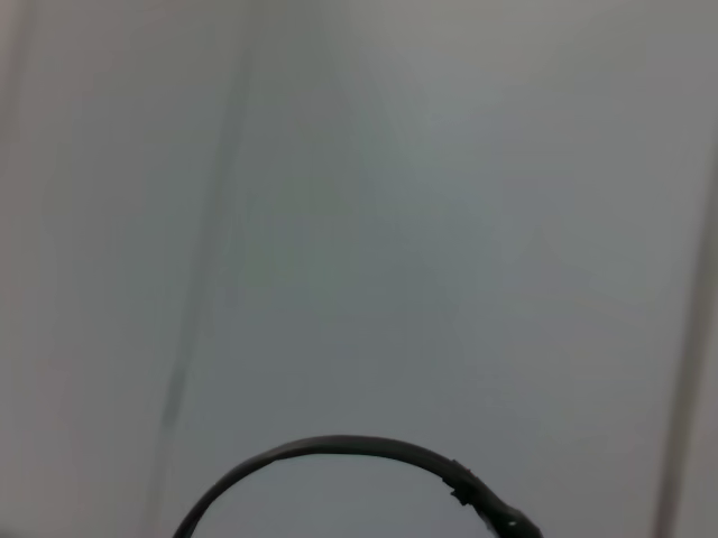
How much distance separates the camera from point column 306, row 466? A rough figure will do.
48 cm
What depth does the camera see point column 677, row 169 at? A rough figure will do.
36 cm
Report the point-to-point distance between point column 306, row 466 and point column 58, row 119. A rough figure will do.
48 cm
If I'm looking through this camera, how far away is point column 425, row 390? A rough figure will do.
43 cm
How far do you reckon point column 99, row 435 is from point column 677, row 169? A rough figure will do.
51 cm
